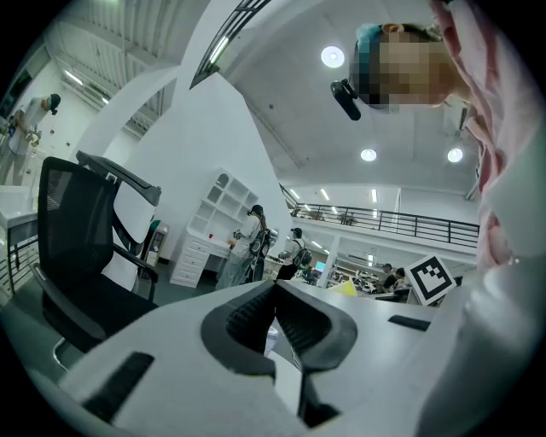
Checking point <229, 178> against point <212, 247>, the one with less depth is point <212, 247>.
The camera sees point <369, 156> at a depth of 3.38 m.
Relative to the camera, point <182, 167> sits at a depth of 1.72 m.
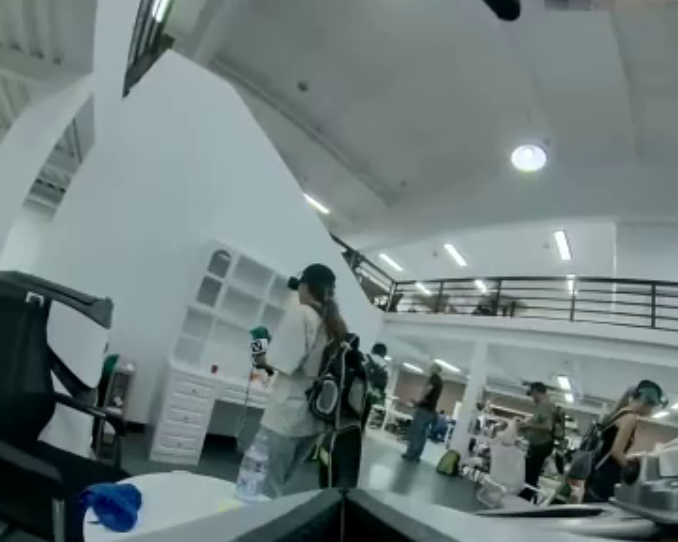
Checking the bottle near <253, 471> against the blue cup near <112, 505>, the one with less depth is the blue cup.
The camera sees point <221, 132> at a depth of 2.79 m.
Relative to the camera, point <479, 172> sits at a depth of 5.77 m.
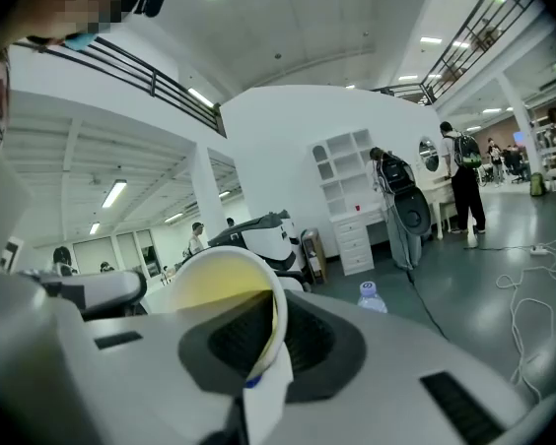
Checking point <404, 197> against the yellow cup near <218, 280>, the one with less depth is the yellow cup near <218, 280>.
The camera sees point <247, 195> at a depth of 2.59 m.
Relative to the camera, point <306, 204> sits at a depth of 2.33 m.
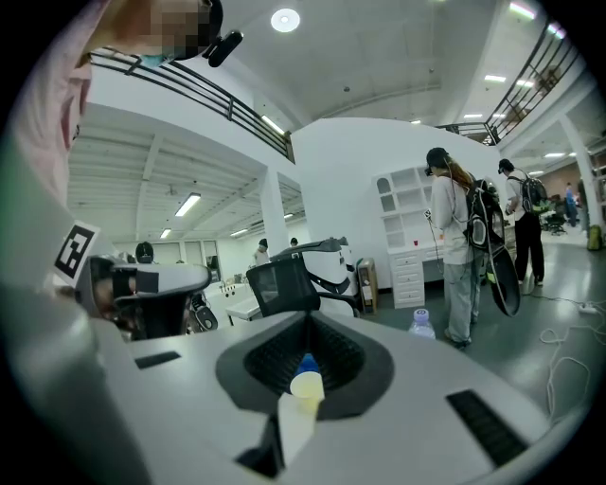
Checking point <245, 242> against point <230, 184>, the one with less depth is point <230, 184>.
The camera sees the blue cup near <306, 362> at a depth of 0.36 m.
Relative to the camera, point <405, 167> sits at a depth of 1.85 m.
